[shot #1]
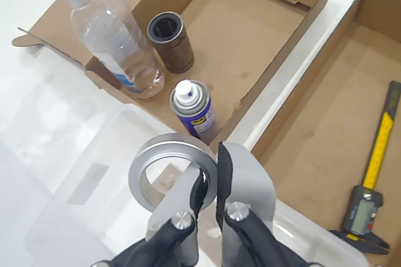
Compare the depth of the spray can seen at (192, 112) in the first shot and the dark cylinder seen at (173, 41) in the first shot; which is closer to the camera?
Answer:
the spray can
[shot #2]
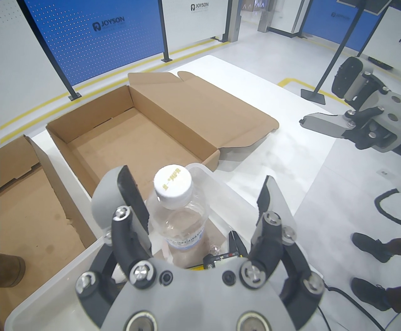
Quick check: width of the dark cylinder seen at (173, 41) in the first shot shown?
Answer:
about 0.048 m
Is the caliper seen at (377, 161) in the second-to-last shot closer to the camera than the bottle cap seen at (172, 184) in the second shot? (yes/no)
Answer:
no
